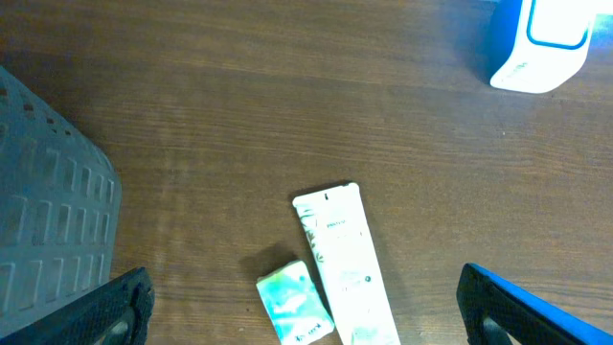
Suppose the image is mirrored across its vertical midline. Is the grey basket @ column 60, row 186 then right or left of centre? right
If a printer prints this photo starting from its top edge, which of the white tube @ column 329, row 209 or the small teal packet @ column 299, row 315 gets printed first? the white tube
